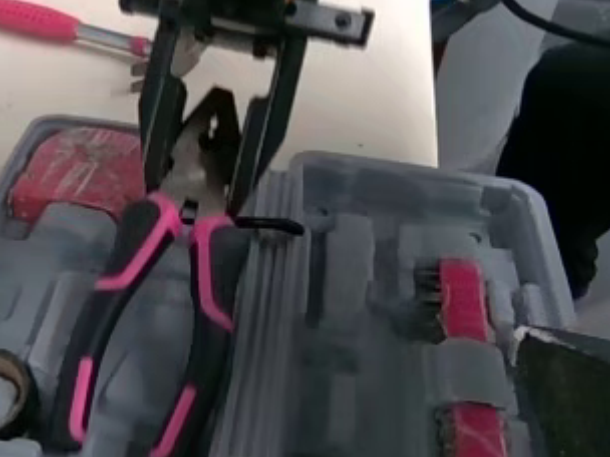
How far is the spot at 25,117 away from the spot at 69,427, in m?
0.201 m
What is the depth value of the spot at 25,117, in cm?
38.6 cm
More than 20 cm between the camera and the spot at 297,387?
yep
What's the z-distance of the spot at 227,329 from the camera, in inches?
10.8 in
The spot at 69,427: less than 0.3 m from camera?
yep
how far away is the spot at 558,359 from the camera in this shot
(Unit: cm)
10.0 cm
